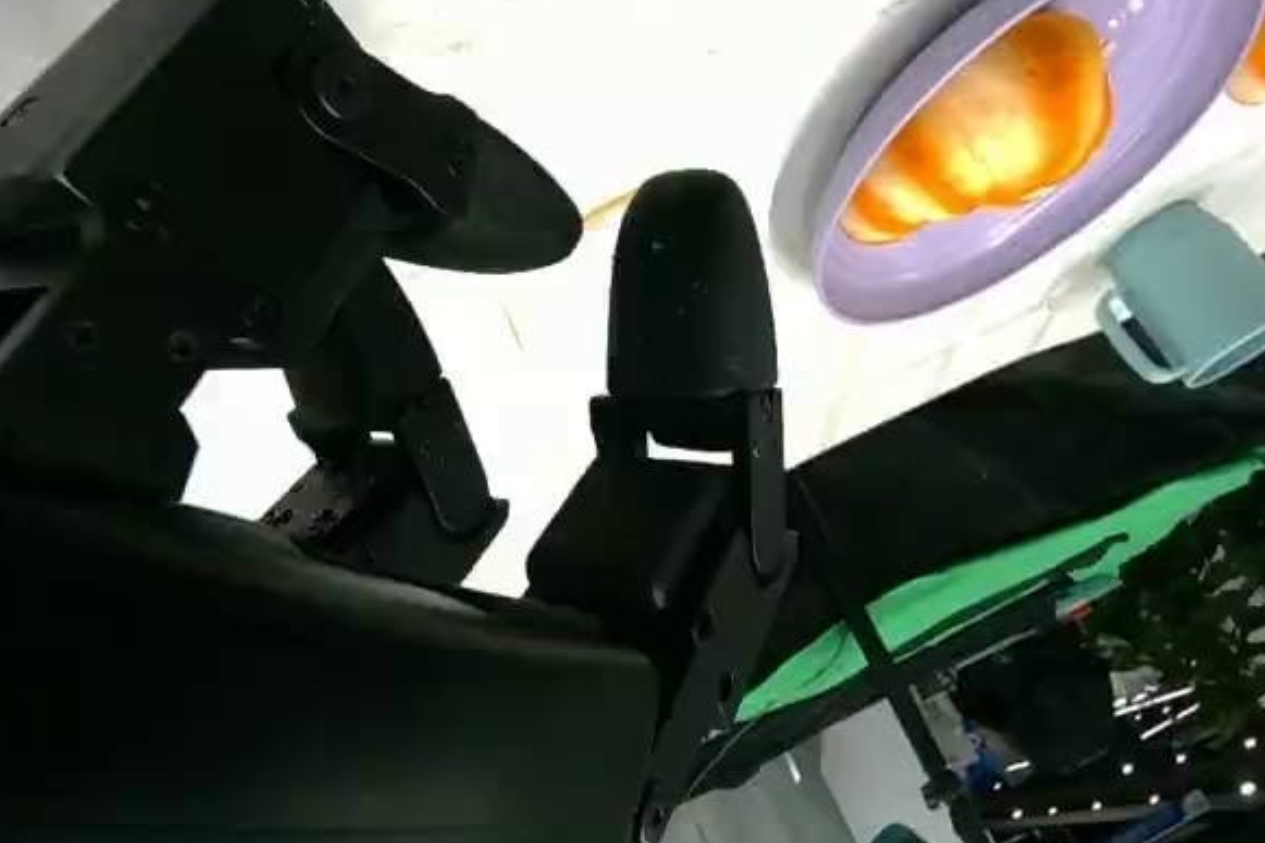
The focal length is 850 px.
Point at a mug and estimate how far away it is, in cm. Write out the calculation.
Location: (1207, 299)
Edge pixels: (1122, 238), (1247, 363)
Span in pixels = sqrt((1247 - 1122)^2 + (363 - 238)^2) = 177 px
True span ≈ 10.9 cm
Depth = focal length * true span / span in pixels = 850 * 10.9 / 177 = 52.3 cm
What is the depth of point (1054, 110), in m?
0.294
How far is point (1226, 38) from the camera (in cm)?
34.3
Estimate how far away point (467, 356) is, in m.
0.337
